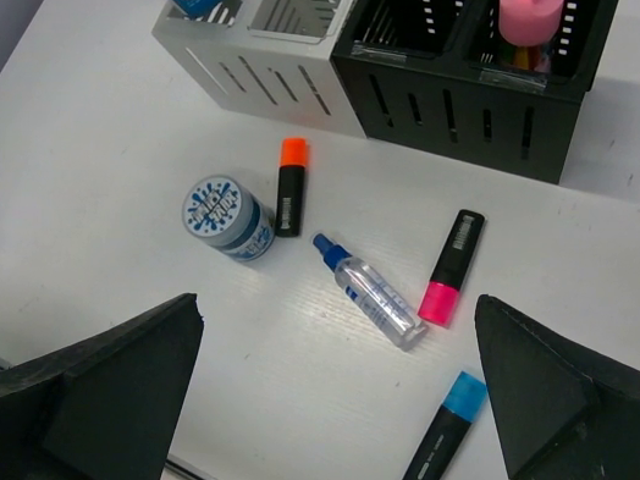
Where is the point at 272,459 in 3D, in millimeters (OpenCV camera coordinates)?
(-41, 192, 420)

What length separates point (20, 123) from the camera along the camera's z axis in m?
0.678

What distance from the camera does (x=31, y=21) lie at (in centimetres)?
79.1

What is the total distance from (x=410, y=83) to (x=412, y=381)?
0.794 ft

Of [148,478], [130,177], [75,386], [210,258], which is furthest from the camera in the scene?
[130,177]

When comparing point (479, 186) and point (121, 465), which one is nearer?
point (121, 465)

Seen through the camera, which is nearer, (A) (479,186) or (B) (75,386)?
(B) (75,386)

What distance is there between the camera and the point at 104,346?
102 millimetres

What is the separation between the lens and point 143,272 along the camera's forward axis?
0.529 m

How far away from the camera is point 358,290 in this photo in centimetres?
42.0

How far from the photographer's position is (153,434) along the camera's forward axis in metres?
0.118

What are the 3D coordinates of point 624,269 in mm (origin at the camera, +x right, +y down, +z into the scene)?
(248, 24, 370)

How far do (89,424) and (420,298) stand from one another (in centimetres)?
35.3

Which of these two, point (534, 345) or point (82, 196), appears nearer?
point (534, 345)

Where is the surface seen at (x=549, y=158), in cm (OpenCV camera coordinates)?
(18.4, -6.6, 37.3)

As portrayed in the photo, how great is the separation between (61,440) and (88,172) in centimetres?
58.5

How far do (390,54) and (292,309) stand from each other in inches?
9.52

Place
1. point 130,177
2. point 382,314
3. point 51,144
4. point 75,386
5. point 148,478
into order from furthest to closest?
point 51,144, point 130,177, point 382,314, point 148,478, point 75,386

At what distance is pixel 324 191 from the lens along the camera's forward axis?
19.15 inches

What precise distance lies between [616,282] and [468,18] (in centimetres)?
23.8

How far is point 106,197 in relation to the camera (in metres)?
0.582

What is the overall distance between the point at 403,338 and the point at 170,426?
11.68 inches

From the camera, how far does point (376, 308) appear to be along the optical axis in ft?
1.355
